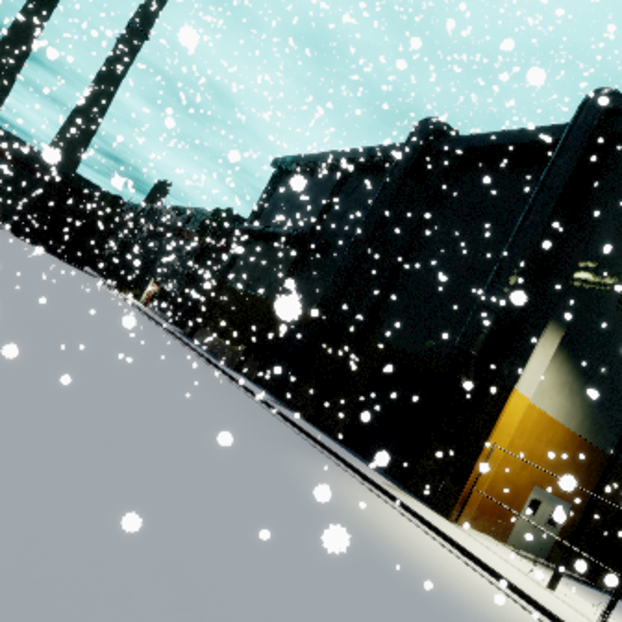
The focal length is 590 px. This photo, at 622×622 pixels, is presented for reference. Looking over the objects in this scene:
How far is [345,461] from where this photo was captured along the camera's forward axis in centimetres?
2124

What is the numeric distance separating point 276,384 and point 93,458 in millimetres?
25205

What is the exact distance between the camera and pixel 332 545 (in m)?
3.05

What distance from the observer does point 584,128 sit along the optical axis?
21.2 m

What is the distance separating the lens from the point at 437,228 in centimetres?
2823

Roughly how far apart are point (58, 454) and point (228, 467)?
15.4 ft

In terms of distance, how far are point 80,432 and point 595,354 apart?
1945 cm

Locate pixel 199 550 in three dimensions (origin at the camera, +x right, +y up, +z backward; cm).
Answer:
(-134, -290, -712)

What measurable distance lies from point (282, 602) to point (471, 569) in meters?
9.68

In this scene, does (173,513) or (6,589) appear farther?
(173,513)

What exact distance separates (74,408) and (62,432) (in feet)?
5.64

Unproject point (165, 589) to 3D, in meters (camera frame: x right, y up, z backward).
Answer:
(-1.41, -2.73, -5.77)

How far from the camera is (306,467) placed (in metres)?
17.0

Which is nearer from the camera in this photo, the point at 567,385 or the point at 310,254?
the point at 567,385

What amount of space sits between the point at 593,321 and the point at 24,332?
19.0m

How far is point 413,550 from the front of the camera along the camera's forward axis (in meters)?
13.5

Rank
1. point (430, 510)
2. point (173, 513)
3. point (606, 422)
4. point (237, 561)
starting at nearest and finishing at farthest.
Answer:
point (237, 561) < point (173, 513) < point (430, 510) < point (606, 422)

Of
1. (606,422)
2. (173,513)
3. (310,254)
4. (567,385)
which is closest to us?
(173,513)

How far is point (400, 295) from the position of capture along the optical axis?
2803 cm

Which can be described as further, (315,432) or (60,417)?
(315,432)

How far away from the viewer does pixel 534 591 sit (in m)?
14.7

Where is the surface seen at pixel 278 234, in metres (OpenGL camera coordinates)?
(-1.99, 4.89, -38.38)

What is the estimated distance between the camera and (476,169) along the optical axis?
2805 cm
